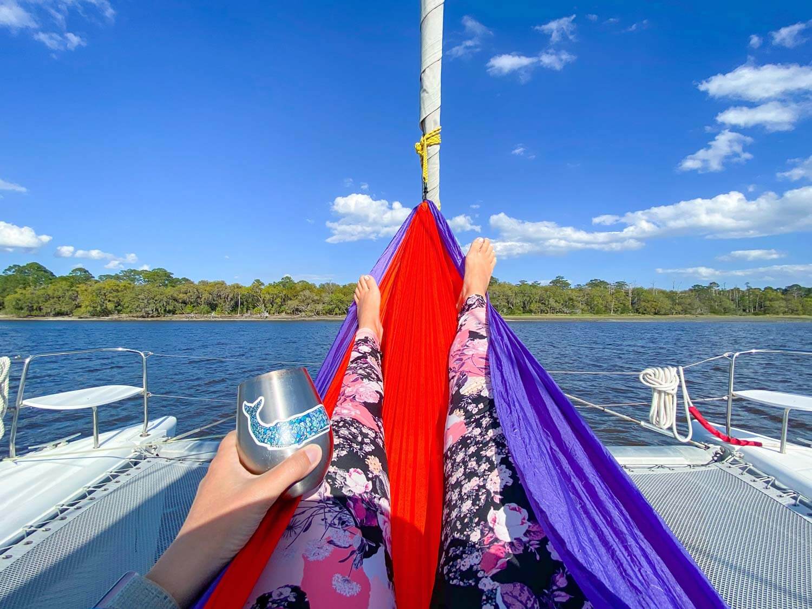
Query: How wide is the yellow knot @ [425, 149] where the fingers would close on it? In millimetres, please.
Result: 98 millimetres
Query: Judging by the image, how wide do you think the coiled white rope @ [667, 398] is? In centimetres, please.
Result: 18.1 centimetres
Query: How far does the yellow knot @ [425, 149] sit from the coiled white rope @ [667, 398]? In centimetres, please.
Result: 164.9 centimetres
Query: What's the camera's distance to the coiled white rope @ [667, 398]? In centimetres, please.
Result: 236.9 centimetres
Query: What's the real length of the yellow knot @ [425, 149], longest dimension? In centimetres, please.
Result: 23.4 centimetres
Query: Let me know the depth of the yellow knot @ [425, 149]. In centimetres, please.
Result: 211.2 centimetres
